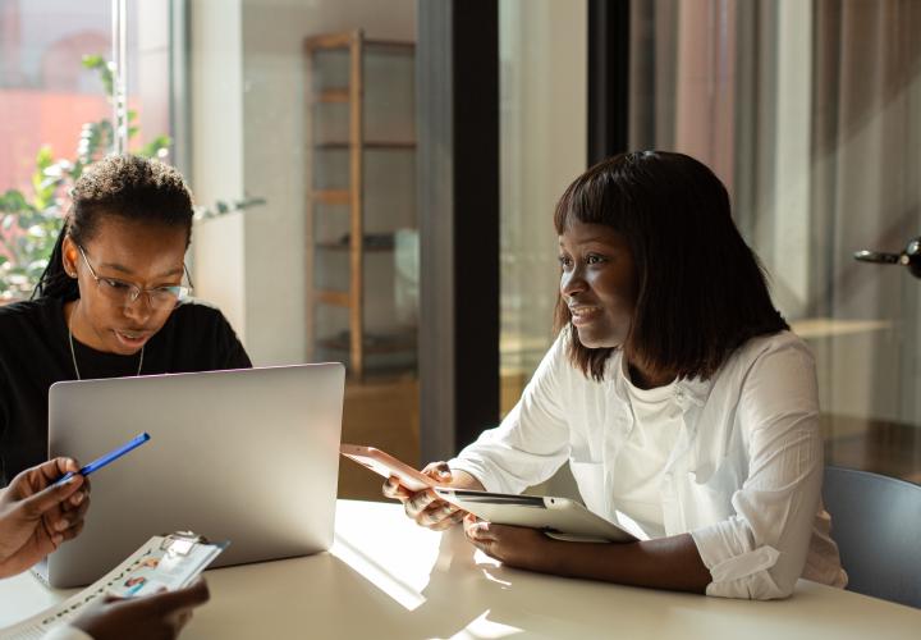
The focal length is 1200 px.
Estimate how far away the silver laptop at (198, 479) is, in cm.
152.3
